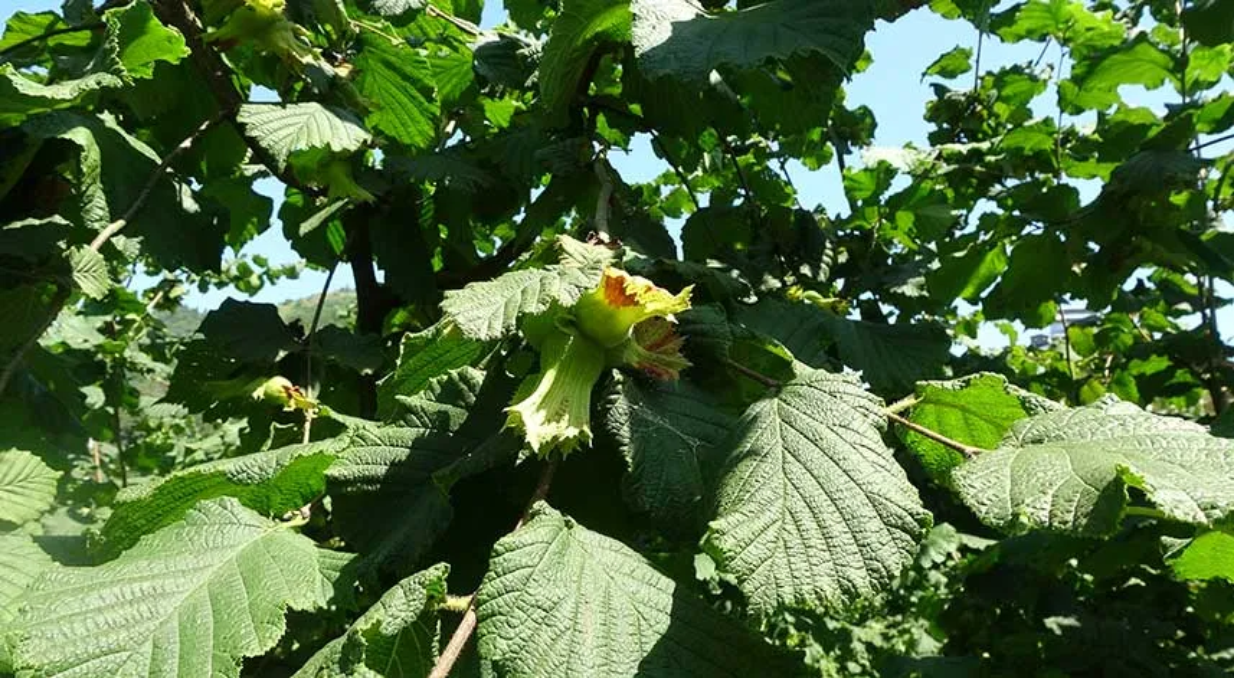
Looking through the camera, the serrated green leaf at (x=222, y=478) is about 42.5 cm away.
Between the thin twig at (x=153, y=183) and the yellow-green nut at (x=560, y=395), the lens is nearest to the yellow-green nut.
